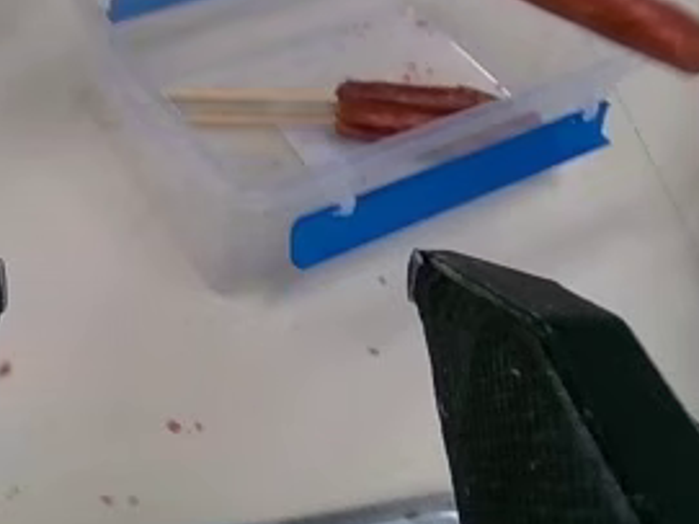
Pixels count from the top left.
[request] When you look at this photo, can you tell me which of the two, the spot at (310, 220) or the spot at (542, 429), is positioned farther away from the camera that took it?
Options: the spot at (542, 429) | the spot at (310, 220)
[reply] the spot at (310, 220)
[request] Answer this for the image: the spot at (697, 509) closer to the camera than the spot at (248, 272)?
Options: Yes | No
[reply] Yes
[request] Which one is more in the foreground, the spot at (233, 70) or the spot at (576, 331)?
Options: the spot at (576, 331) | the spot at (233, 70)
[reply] the spot at (576, 331)
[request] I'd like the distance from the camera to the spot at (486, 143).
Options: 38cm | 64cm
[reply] 38cm
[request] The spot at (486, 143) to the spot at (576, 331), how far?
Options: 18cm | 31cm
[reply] 31cm
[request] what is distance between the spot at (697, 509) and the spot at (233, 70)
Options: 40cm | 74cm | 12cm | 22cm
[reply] 40cm
